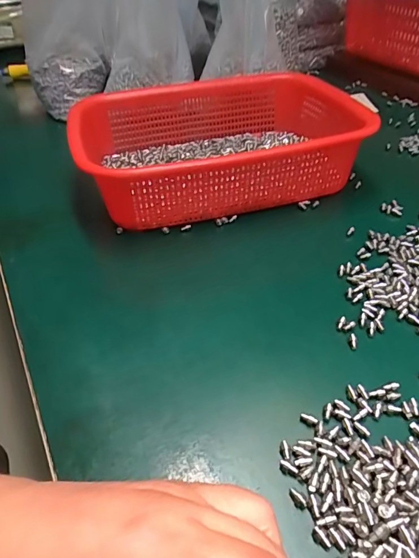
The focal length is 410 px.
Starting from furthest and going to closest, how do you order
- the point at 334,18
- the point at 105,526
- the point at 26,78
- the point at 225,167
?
the point at 26,78
the point at 334,18
the point at 225,167
the point at 105,526

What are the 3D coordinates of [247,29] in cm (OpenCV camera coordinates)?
(4.5, -29.3, 47.9)

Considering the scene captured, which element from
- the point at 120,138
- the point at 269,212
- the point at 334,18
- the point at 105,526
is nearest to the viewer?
the point at 105,526

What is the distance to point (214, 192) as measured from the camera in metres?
0.370

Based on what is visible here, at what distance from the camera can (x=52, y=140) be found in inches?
28.56

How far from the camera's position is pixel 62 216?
1.339 feet

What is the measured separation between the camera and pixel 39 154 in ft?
2.513

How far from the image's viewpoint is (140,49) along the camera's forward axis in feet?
1.839

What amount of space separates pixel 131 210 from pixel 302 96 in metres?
0.290

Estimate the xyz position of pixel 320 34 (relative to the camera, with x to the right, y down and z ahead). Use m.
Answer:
(0.192, -0.425, 0.710)

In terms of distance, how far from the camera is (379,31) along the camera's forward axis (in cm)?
61.9

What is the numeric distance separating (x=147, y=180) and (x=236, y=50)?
273mm

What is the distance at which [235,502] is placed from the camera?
17.5 cm

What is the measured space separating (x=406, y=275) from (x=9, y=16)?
1.069 m

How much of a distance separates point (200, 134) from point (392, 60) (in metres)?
0.334

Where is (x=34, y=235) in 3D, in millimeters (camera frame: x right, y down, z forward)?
(-173, -43, 405)

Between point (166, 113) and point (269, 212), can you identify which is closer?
point (269, 212)

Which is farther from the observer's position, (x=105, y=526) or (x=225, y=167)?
(x=225, y=167)

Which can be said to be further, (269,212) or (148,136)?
(148,136)

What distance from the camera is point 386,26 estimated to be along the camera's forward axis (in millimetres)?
603

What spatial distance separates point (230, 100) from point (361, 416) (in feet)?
1.328

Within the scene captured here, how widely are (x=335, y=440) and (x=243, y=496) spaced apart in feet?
0.242

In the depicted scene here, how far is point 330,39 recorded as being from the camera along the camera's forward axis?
723mm
